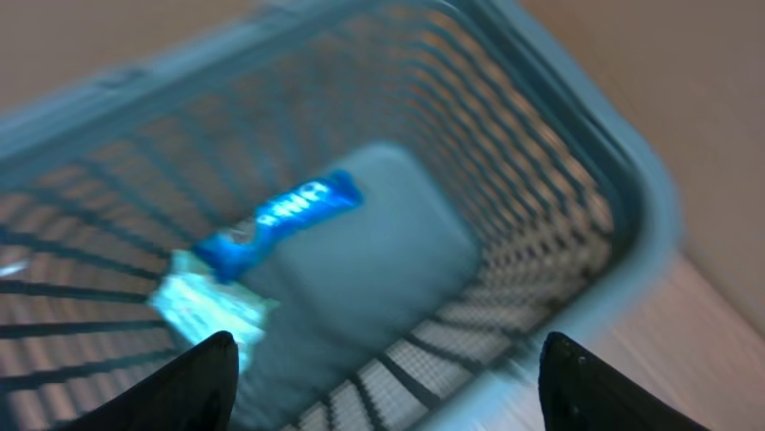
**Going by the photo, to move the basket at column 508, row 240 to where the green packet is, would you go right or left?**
Left

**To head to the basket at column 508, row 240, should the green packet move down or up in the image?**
Up

